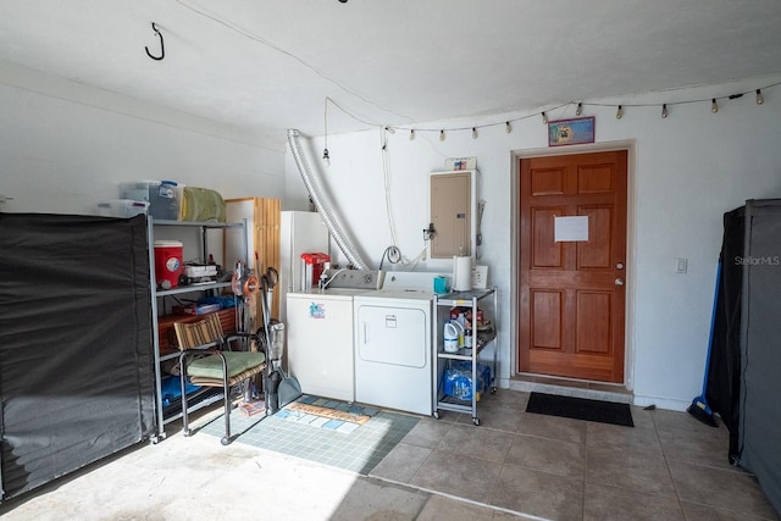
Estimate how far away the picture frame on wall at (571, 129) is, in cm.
350.6
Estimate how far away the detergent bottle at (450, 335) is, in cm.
325.4
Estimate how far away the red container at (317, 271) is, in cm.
400.8
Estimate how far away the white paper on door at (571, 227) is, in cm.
369.5
